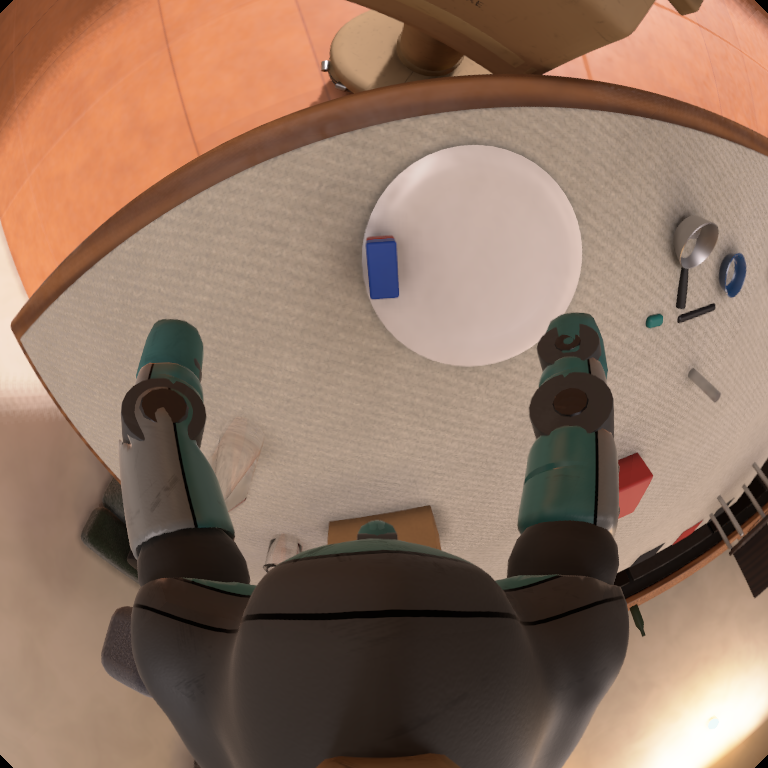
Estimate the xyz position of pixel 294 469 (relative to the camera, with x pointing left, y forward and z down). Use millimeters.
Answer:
(158, 539, 151)

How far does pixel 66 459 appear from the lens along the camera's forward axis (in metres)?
1.153

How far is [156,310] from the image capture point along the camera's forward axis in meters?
0.359

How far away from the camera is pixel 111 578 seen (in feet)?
3.845

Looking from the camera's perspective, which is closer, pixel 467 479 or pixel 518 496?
pixel 467 479

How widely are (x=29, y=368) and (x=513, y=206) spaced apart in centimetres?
220.0

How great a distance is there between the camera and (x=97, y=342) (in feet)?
1.233

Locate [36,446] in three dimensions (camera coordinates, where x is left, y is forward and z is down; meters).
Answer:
(1.846, 0.963, 0.332)

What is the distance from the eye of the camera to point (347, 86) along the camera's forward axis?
60.0 centimetres

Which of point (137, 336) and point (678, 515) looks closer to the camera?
point (137, 336)

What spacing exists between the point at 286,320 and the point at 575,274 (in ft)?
1.231

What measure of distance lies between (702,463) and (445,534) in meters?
0.918

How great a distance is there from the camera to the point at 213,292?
1.163 ft

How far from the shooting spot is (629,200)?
29.0cm

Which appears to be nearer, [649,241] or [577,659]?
[577,659]

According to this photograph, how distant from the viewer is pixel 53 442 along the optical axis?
1.087 m

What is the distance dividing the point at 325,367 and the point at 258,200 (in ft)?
0.751

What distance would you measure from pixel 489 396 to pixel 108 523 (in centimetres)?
201.5

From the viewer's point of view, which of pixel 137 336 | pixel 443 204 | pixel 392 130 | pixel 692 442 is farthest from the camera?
pixel 692 442

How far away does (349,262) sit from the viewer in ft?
1.136

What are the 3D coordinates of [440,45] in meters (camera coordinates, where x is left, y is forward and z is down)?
(-0.114, 0.382, -0.681)

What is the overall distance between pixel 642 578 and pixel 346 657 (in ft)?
9.261

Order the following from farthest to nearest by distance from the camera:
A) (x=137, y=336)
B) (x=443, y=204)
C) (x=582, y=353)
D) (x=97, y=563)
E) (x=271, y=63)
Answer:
(x=97, y=563) > (x=271, y=63) > (x=137, y=336) > (x=443, y=204) > (x=582, y=353)
